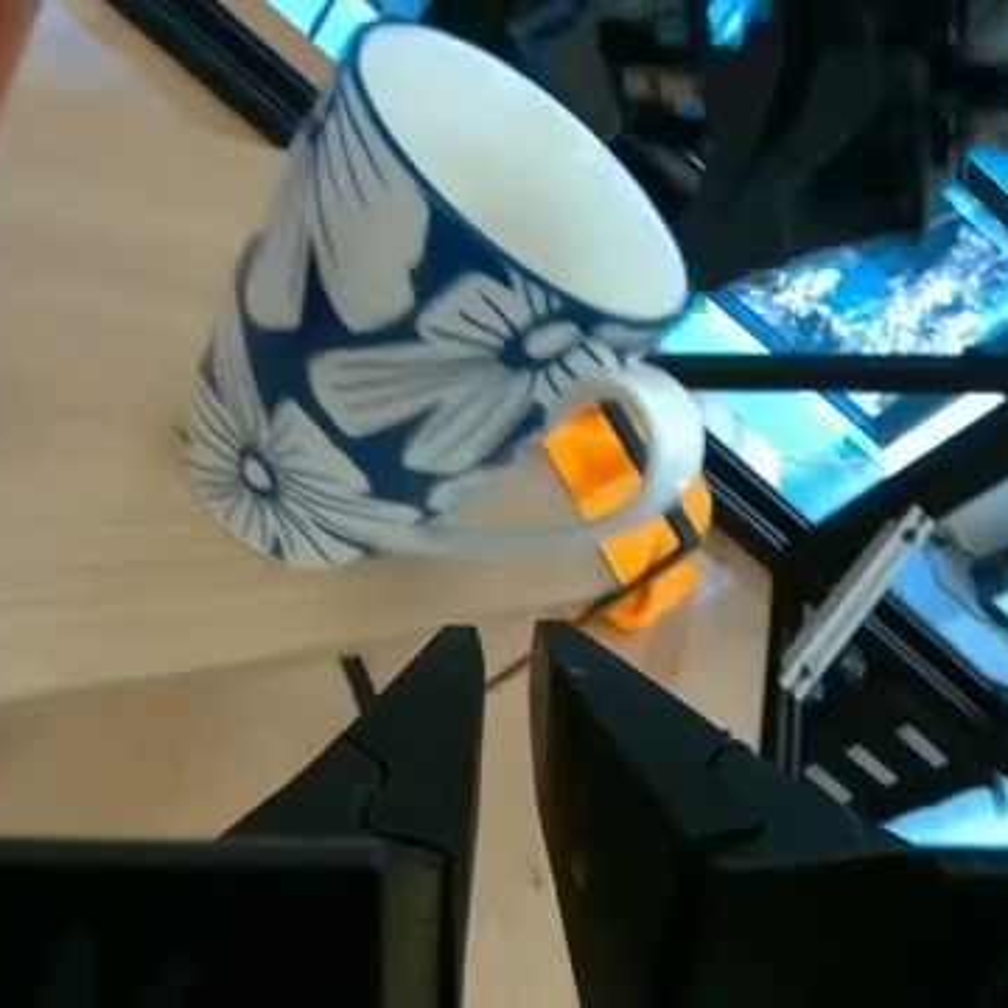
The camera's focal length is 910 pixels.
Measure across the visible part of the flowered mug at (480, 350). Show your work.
Physical span: about 9.7 cm
Edges: (250, 246), (701, 451)
Span in pixels = sqrt((701 - 250)^2 + (451 - 246)^2) = 495 px
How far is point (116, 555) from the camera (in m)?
0.199
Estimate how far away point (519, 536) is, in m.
0.249
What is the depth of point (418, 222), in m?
0.150
